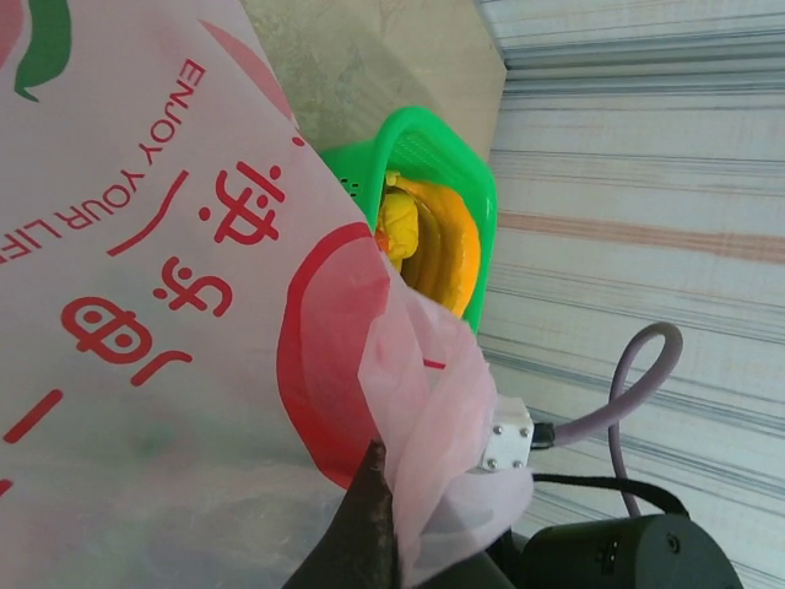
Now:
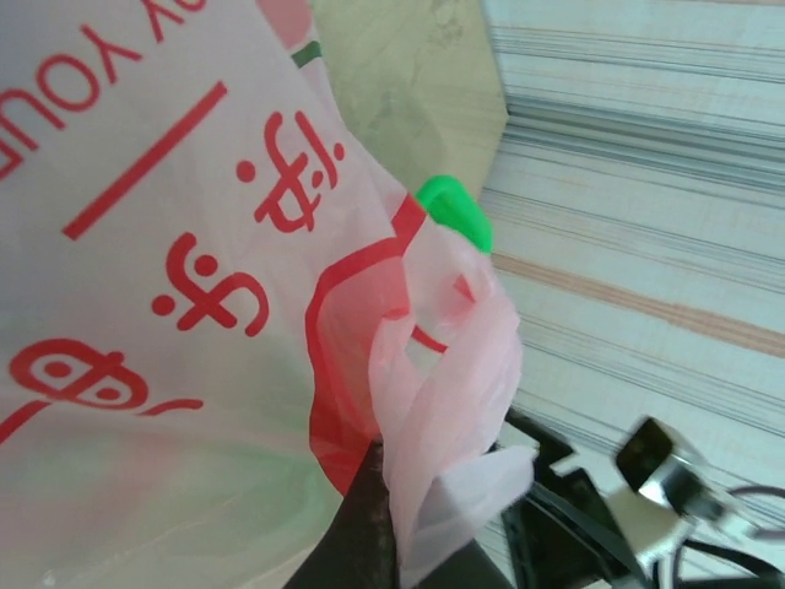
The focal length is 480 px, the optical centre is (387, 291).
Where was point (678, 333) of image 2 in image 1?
[728, 263]
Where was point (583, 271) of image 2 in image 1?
[611, 216]
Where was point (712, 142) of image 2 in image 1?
[734, 51]
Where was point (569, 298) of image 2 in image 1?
[600, 247]
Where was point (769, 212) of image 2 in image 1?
out of view
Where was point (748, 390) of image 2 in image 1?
out of view
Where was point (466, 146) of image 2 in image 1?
[462, 102]
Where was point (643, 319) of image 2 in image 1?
[685, 256]
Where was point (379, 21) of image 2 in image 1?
out of view
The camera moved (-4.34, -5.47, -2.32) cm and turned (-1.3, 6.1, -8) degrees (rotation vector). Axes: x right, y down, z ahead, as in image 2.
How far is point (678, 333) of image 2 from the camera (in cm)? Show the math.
Same point in image 1: (728, 263)
Lens distortion: small
Without the rotation = (728, 263) rotated by (1.3, -6.1, 8) degrees = (658, 296)
Parallax in y = 296 − 333 = -37 px
Pixels from centre = 296 − 291 = 5 px
Depth = (focal length × move down − pixels from centre × move ahead) / parallax = (480 × (-5.47) − 5 × (-2.32)) / (-37) = (-2625.6 − (-11.6)) / (-37) = -2614 / (-37) = 70.6 cm
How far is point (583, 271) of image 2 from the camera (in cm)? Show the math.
Same point in image 1: (611, 216)
Lens distortion: small
Without the rotation = (611, 216) rotated by (1.3, -6.1, 8) degrees = (561, 236)
Parallax in y = 236 − 271 = -35 px
Pixels from centre = 236 − 291 = -55 px
Depth = (focal length × move down − pixels from centre × move ahead) / parallax = (480 × (-5.47) − (-55) × (-2.32)) / (-35) = (-2625.6 − 127.6) / (-35) = -2753.2 / (-35) = 78.7 cm
